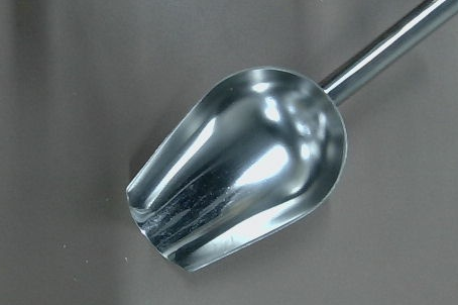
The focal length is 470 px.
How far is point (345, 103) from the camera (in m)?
0.322
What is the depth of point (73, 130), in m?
0.324
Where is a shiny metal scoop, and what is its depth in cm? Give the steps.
Position in the image: (252, 161)
Edge pixels: (157, 249), (392, 26)
Apparent size = √((392 - 157)² + (249 - 26)²) = 324 px
Actual size ≈ 20.1 cm
Distance = focal length · actual size / apparent size = 470 · 20.1 / 324 = 29.2 cm
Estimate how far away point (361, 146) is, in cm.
32.2
